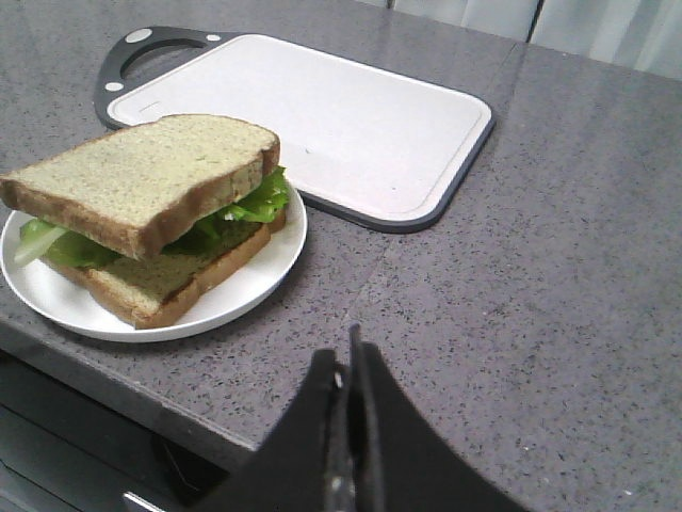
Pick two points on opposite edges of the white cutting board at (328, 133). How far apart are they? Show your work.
Actual size ~ 30.3 cm
Edges: (149, 82), (463, 173)
Apparent size = sqrt((463 - 149)**2 + (173 - 82)**2) = 327 px
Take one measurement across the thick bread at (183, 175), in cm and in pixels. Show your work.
Actual size ~ 13.5 cm
Edges: (54, 223), (278, 140)
Apparent size = sqrt((278 - 54)**2 + (223 - 140)**2) = 239 px
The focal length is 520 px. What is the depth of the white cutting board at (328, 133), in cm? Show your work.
Depth = focal length * actual size / apparent size = 520 * 30.3 / 327 = 48.2 cm
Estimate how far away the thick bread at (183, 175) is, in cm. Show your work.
Depth = focal length * actual size / apparent size = 520 * 13.5 / 239 = 29.4 cm
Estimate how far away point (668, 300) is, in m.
0.355
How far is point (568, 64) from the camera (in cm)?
63.8
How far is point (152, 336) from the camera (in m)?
0.276
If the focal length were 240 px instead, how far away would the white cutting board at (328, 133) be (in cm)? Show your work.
Depth = focal length * actual size / apparent size = 240 * 30.3 / 327 = 22.2 cm
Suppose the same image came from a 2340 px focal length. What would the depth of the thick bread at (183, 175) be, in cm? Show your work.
Depth = focal length * actual size / apparent size = 2340 * 13.5 / 239 = 132.2 cm
